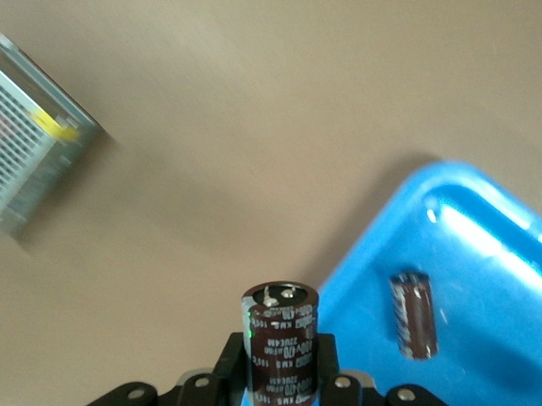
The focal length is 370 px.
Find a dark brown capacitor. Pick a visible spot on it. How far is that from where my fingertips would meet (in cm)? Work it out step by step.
Where the fingertips would meet: at (281, 367), depth ≈ 16.4 cm
Dark brown capacitor: at (280, 351), depth ≈ 13.2 cm
Forward = object depth − fingertip depth = 13.2 − 16.4 = -3.2 cm
Right of the fingertips ≈ 0.2 cm
Down from the fingertips ≈ -1.8 cm
Straight-line distance = √(forward² + right² + down²) = √((-3.2)² + 0.2² + (-1.8)²) = 3.7 cm
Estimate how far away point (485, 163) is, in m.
0.268
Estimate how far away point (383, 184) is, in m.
0.277
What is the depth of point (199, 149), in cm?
28.3
